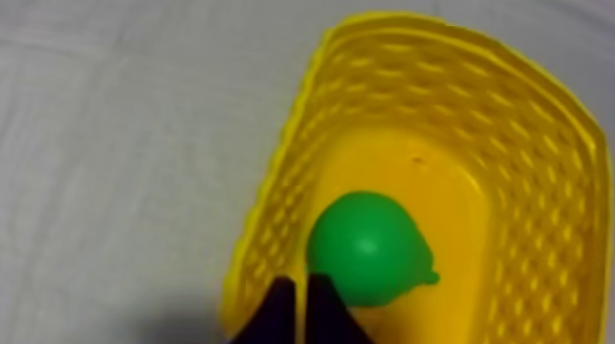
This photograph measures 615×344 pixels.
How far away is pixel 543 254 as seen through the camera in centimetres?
26.2

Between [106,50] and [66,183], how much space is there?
4.08 inches

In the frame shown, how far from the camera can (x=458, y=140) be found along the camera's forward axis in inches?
12.60

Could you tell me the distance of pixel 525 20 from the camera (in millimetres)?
414

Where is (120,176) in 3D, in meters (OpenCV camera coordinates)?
(-0.116, 0.002, 0.285)

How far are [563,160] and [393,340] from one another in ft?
0.50

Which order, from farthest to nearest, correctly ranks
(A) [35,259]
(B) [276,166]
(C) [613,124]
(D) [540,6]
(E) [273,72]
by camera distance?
(D) [540,6] > (C) [613,124] > (E) [273,72] > (A) [35,259] > (B) [276,166]

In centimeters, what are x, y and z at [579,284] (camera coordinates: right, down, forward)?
(14.5, 6.0, 22.5)

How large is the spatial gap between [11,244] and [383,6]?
0.33 metres

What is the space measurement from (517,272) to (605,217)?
0.232ft

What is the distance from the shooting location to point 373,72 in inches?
10.95

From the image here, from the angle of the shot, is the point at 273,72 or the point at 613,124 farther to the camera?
the point at 613,124

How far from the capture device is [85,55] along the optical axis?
12.39 inches

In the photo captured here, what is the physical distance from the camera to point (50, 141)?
28.5 centimetres

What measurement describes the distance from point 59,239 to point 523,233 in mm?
286

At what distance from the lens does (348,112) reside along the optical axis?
0.31 m

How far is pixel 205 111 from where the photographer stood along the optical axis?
31.3 centimetres

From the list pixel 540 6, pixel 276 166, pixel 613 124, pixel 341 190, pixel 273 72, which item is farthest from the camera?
pixel 540 6

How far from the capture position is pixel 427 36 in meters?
0.25

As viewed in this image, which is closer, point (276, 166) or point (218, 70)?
point (276, 166)

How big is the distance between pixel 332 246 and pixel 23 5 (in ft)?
1.00

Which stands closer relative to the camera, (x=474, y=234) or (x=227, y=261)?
(x=227, y=261)

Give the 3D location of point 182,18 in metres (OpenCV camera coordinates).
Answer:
(-0.093, -0.115, 0.340)
